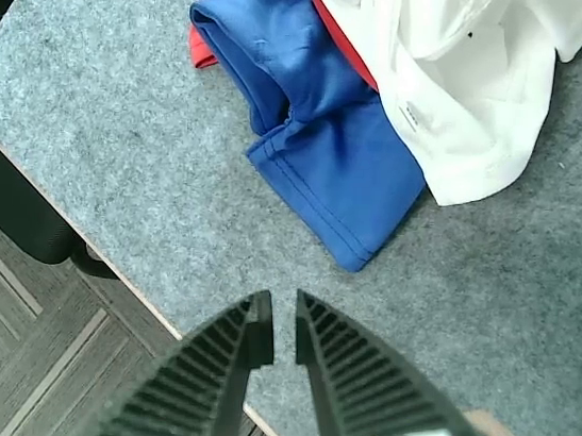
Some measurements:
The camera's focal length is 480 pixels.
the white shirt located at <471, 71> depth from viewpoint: 23.4 centimeters
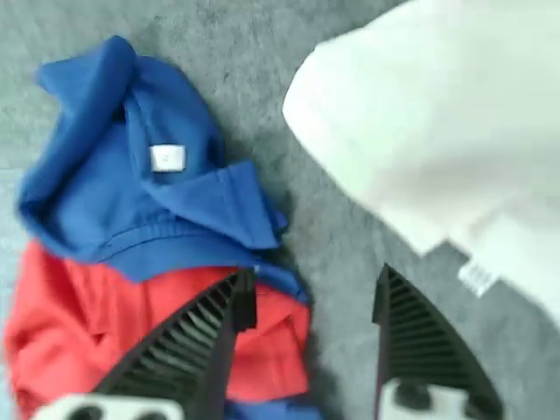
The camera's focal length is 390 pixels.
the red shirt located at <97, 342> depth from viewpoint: 20.3 centimeters
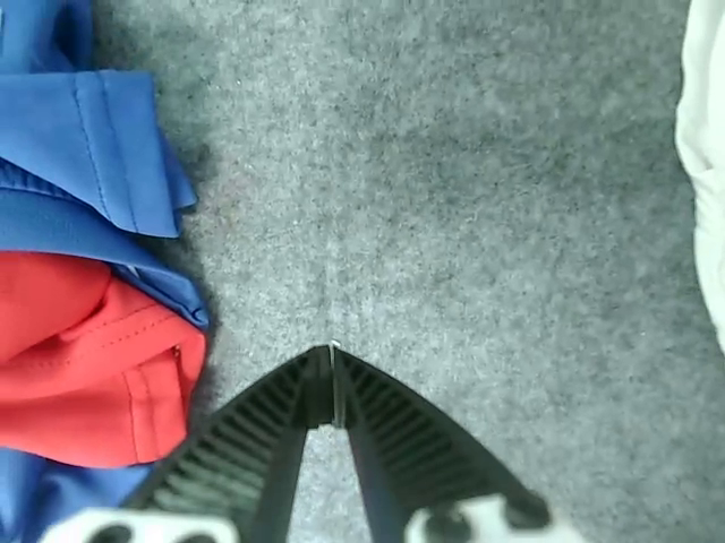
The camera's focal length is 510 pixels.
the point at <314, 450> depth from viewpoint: 20.2 centimeters
